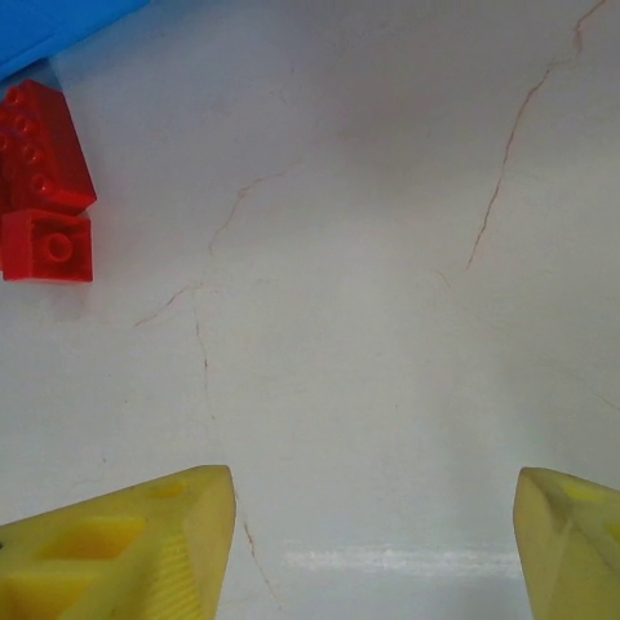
Query: Estimate the left/right move needed to align the gripper with the small red lego located at x=48, y=246.
Result: Left: 14.9 cm
Query: How far forward of the tool tip is the small red lego located at x=48, y=246, along the tool axis?
Result: 14.9 cm
